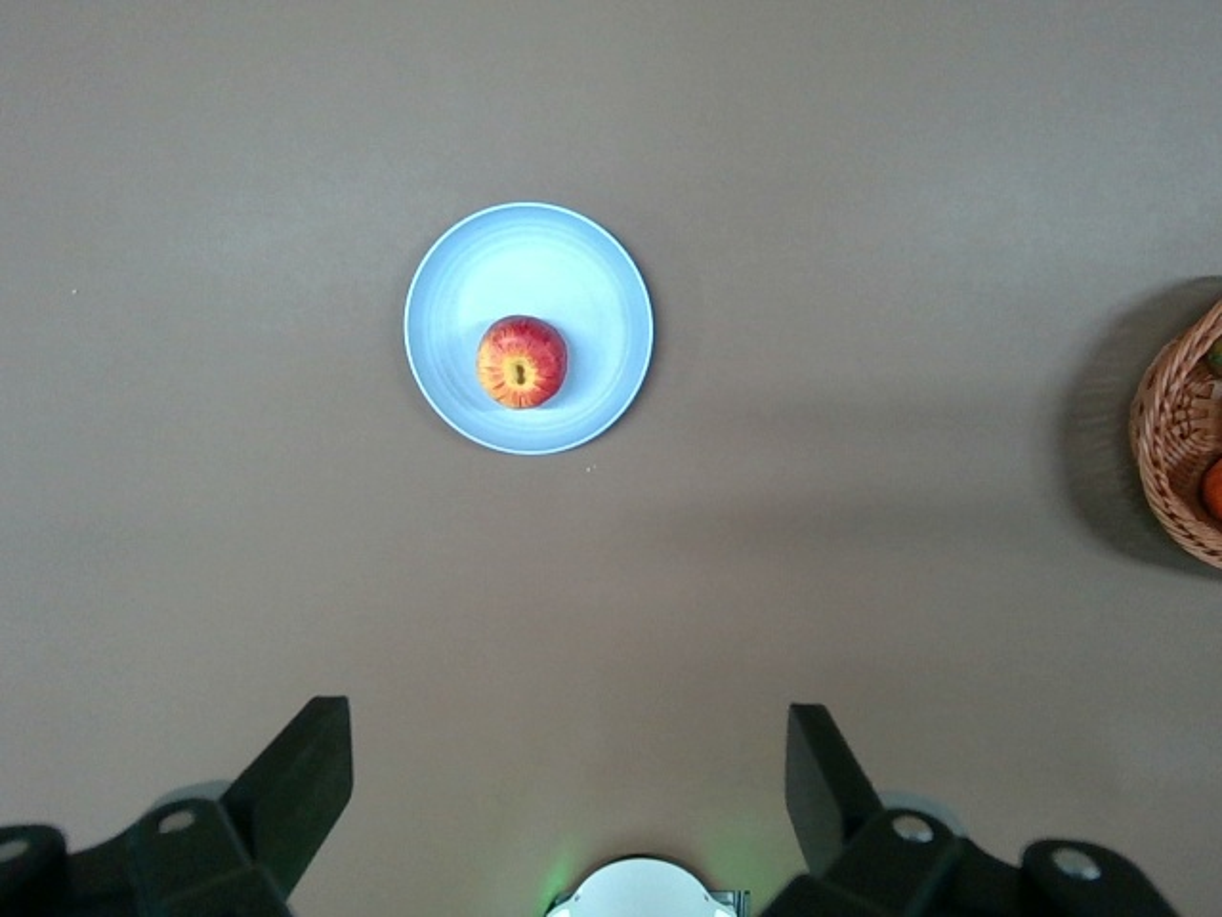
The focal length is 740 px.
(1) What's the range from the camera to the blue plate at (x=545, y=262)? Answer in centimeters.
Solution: 59.7 centimetres
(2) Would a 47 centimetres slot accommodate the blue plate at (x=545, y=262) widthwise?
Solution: Yes
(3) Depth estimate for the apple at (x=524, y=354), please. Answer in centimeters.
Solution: 55.4 centimetres
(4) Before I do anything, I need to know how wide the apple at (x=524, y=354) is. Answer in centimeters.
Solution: 6.7 centimetres
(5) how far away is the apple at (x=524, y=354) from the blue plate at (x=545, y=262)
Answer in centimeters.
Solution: 9.2 centimetres
